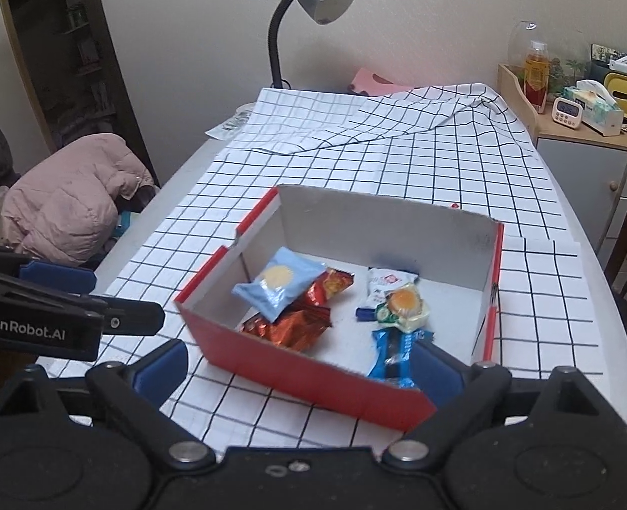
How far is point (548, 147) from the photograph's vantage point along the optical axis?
0.718 meters

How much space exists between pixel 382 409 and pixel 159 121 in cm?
131.6

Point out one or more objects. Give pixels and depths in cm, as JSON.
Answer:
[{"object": "pink jacket", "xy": [66, 205], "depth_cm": 92.6}, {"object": "yellow cake", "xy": [403, 309], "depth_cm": 38.3}, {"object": "white packet", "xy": [383, 285], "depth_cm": 44.4}, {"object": "light blue packet", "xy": [277, 290], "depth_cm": 37.6}, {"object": "red cardboard box", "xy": [308, 374], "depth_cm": 30.3}, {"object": "cluttered side cabinet", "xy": [582, 164], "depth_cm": 71.9}]

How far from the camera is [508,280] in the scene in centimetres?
44.6

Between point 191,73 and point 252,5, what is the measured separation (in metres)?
0.323

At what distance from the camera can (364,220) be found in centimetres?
45.2

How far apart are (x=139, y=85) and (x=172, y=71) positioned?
0.524ft

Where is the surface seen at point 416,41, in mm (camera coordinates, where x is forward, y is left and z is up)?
(928, -304, 617)

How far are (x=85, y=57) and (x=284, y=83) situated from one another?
2.780 meters

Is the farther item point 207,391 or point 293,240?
point 293,240

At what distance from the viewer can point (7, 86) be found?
4.537 feet

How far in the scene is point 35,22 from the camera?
2.202 m

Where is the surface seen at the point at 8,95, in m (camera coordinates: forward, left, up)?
(1.413, 1.695, 0.899)

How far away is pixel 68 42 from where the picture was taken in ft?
8.120

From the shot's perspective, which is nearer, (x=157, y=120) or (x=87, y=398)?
(x=87, y=398)

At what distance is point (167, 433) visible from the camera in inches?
2.34

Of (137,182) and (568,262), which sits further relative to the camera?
(137,182)

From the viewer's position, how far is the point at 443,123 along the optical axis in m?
0.799
